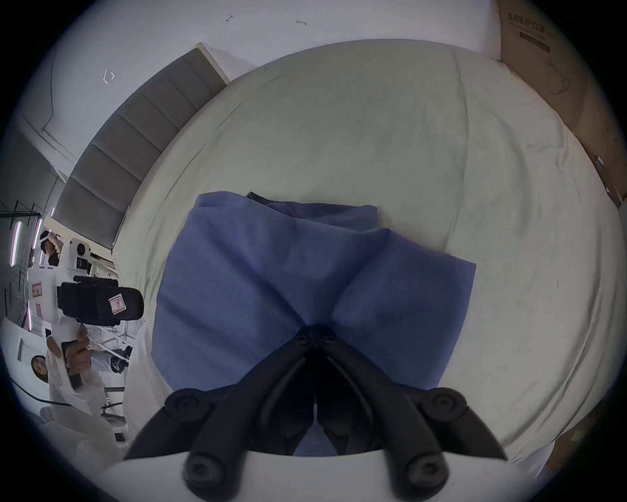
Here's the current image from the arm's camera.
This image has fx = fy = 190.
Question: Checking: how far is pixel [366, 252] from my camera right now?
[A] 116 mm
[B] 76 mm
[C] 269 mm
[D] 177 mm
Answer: A

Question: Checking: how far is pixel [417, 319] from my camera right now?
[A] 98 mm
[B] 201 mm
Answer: A

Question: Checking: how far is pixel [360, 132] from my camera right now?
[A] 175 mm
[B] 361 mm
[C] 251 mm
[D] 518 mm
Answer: A

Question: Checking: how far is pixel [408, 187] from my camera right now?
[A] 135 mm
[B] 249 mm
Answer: A

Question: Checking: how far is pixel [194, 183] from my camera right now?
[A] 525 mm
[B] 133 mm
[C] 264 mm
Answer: C

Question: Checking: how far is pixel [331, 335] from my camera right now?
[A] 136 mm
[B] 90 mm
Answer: B

